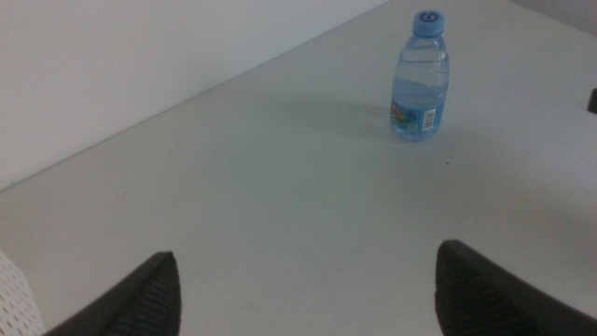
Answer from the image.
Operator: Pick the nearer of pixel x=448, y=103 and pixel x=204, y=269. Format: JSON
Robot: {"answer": "pixel x=204, y=269"}
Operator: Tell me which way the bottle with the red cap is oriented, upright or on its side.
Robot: Upright, but its cap is blue, not red.
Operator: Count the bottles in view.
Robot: Just one bottle.
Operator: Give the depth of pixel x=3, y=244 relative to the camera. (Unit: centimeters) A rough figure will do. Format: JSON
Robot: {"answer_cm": 51}
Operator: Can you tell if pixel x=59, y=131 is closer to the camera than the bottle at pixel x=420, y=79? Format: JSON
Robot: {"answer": false}
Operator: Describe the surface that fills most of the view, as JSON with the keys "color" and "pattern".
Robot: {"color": "grey", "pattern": "plain"}
